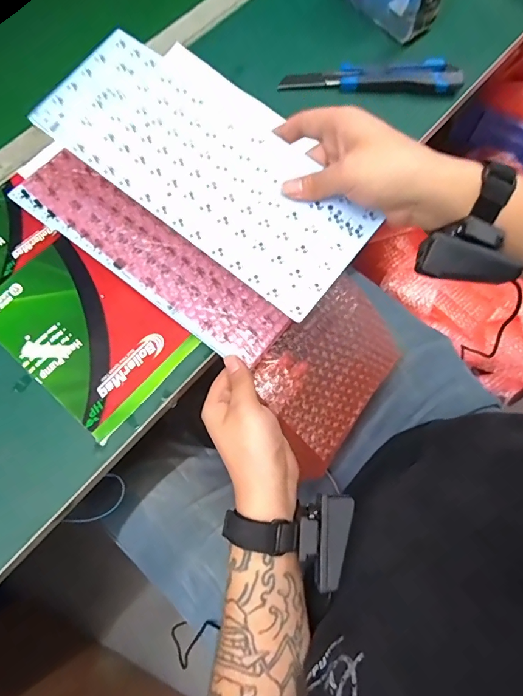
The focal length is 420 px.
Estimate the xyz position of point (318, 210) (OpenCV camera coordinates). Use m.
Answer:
(0.047, -0.114, 0.345)

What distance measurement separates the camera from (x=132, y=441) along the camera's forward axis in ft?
1.23

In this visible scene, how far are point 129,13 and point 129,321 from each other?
139.2cm

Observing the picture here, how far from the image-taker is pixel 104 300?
0.41 m

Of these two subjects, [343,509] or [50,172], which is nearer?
[343,509]

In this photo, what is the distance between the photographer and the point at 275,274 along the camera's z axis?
1.100 feet

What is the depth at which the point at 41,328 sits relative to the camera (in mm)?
406

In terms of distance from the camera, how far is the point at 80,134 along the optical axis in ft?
1.23

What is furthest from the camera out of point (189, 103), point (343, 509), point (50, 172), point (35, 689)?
point (35, 689)

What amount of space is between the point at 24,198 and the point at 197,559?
435 mm

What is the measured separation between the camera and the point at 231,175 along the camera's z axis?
355 millimetres

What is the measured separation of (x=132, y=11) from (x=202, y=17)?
0.97 metres

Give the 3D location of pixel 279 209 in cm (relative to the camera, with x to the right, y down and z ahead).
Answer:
(1.5, -11.5, 34.7)

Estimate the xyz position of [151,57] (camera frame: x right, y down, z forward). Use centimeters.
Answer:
(-10.2, -26.9, 38.6)

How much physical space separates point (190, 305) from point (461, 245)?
9.22 inches

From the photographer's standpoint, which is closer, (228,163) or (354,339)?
(228,163)

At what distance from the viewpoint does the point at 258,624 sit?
31.4 cm

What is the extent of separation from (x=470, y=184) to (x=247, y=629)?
0.37 meters

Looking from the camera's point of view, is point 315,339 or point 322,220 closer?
point 322,220

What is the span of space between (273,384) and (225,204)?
163 mm

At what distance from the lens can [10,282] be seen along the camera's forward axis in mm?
419

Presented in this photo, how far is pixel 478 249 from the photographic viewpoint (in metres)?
0.30

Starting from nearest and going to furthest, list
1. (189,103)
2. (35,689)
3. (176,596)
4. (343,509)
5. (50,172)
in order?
(343,509), (189,103), (50,172), (176,596), (35,689)
